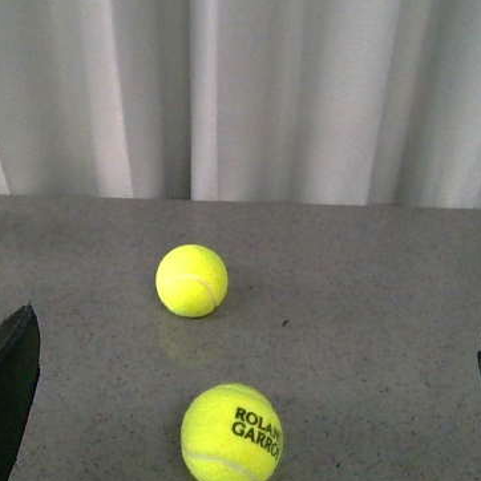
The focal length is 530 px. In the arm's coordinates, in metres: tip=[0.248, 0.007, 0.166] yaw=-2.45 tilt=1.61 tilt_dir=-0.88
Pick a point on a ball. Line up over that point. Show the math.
Ball: pixel (231, 437)
Spot straight below the gripper: below the image
Offset right in the image ≈ 0.000 m
Offset up in the image ≈ 0.143 m
Image right, in the arm's axes = (cos(yaw), sin(yaw)) = (cos(-2.45), sin(-2.45)) = (-0.770, -0.638)
Image up, in the arm's axes = (-sin(yaw), cos(yaw)) = (0.638, -0.770)
Move = offset right · image right + offset up · image up = 0.000 · (-0.770, -0.638) + 0.143 · (0.638, -0.770) = (0.091, -0.110) m
Target = tip + move = (0.248, 0.007) + (0.091, -0.110) = (0.339, -0.103) m
Distance to move = √(0.091² + (-0.110)²) = 0.143 m
Lined up before the move (within 0.02 m)? 0.143 ≥ 0.02, so no
